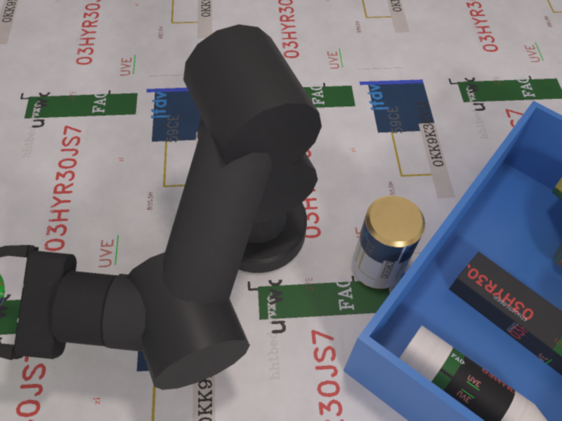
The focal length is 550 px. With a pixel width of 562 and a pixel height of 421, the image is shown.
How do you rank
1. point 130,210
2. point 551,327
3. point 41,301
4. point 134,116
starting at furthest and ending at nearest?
point 134,116 → point 130,210 → point 551,327 → point 41,301

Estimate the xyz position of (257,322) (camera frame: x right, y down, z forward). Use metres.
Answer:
(-0.029, 0.136, 0.671)

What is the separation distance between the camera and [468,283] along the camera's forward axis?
66.2cm

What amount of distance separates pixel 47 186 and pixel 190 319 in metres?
0.380

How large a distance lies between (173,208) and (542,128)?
0.497m

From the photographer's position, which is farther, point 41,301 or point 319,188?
point 319,188

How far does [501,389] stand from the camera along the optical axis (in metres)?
0.577

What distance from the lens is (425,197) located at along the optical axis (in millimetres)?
771

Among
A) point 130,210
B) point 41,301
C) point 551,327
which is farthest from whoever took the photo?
point 130,210

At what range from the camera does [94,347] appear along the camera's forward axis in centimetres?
65.0

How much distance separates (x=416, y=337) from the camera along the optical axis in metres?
0.601

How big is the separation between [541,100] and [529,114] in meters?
0.206

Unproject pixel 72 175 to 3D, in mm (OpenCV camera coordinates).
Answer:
(-292, -49, 776)

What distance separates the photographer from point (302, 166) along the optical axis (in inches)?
21.69

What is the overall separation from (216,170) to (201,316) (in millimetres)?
134

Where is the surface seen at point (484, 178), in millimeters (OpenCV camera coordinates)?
(236, -37, 643)

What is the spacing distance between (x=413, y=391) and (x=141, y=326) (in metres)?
0.271

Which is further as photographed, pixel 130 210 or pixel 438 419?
pixel 130 210

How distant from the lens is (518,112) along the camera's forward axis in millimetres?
856

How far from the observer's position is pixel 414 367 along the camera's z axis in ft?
1.947

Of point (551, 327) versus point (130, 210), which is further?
point (130, 210)

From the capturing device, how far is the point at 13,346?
549 mm

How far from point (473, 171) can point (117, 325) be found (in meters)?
0.538
